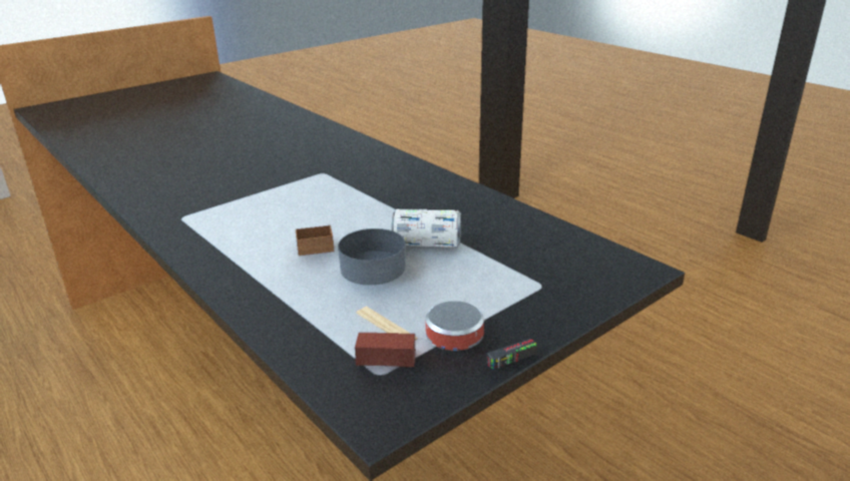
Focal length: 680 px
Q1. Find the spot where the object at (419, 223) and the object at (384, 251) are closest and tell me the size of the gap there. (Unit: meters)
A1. 0.007 metres

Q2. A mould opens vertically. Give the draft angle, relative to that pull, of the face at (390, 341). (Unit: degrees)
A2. 90 degrees

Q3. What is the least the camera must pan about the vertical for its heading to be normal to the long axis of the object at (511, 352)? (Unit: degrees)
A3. 26 degrees

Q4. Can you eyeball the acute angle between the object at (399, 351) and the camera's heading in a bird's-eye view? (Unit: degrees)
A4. 86 degrees

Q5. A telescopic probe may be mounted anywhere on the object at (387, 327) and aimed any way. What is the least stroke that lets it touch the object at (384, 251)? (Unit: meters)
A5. 0.067 metres

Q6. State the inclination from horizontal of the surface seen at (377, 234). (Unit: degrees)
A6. 89 degrees

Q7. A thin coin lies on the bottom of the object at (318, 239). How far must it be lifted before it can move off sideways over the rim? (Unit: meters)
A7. 0.030 metres

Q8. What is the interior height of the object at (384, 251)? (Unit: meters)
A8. 0.045 metres

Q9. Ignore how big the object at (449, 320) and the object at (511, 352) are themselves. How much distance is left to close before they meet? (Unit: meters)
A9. 0.035 metres

